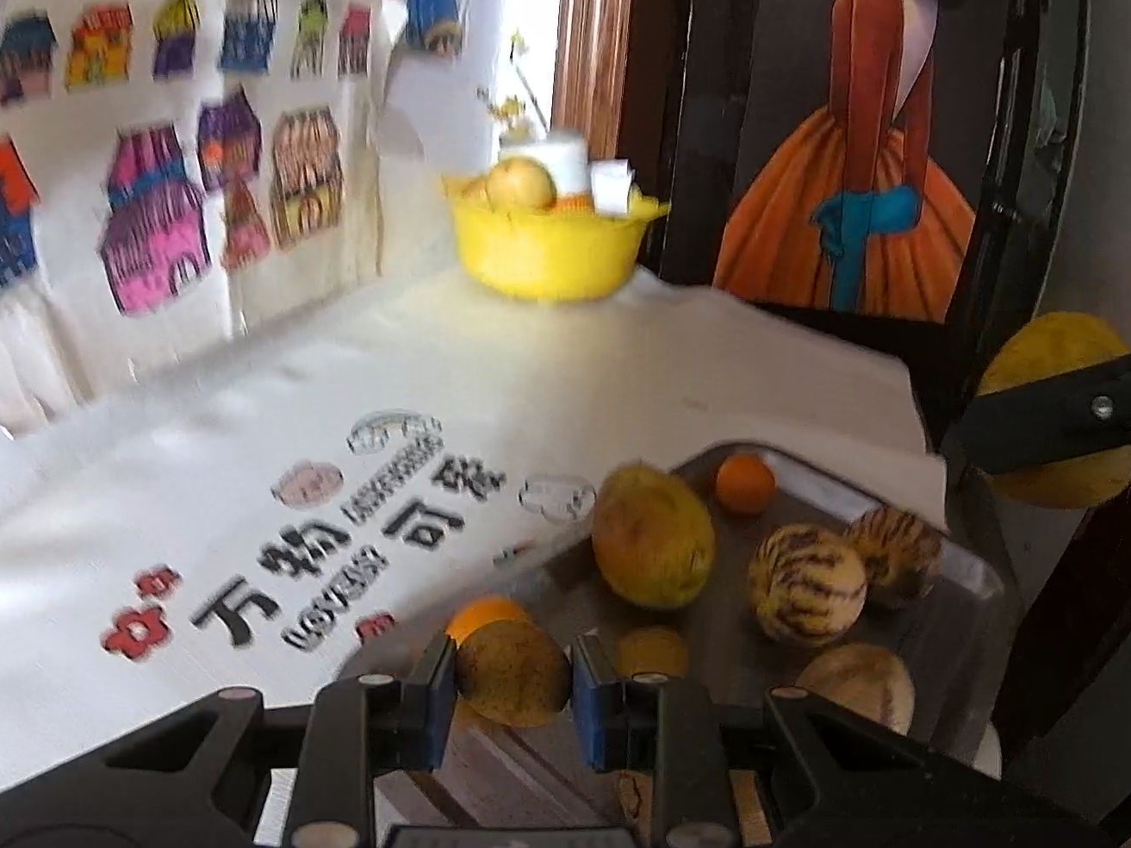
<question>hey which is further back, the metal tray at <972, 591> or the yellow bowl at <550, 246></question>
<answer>yellow bowl</answer>
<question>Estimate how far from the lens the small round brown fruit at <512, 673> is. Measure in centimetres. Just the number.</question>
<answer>14.2</answer>
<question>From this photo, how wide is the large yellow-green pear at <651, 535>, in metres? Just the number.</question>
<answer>0.052</answer>
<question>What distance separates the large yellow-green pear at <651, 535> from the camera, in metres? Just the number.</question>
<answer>0.249</answer>
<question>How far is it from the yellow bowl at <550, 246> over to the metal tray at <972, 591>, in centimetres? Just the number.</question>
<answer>41.3</answer>
